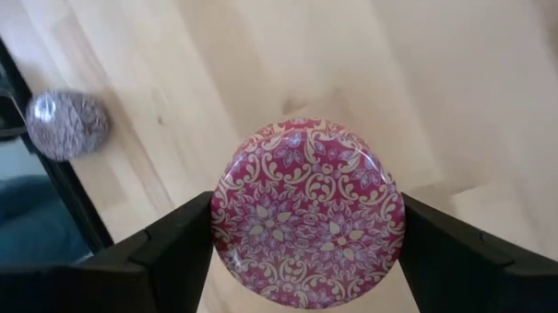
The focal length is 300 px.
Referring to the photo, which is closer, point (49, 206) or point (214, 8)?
point (214, 8)

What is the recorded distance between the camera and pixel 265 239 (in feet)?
0.302

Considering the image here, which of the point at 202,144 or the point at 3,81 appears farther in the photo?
the point at 3,81

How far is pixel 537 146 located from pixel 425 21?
4.86 inches

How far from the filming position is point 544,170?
22.2 cm

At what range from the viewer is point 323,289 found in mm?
96

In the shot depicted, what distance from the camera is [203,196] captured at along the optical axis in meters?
0.098

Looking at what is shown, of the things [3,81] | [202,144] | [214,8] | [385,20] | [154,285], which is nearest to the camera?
[154,285]

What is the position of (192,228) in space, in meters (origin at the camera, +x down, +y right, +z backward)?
(0.019, -0.023, -0.079)

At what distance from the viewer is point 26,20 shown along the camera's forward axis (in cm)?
28.7

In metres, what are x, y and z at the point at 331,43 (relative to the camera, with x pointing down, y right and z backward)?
(-0.089, 0.041, -0.234)

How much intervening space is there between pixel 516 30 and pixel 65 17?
0.376m

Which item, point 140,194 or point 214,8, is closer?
point 214,8

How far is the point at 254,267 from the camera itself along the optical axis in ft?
0.312

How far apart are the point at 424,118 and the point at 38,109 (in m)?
0.322

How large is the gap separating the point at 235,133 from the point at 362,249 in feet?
0.631

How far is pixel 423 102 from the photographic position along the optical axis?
22.9 centimetres

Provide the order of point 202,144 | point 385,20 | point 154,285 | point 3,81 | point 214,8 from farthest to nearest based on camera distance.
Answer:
point 3,81 → point 202,144 → point 214,8 → point 385,20 → point 154,285

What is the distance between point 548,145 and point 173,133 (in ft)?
0.989

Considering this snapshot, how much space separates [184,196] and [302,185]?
0.752ft

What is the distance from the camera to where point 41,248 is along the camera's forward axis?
12.93 inches

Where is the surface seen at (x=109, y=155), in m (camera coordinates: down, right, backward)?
(-0.001, -0.172, -0.300)

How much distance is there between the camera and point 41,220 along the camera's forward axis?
32.5 centimetres
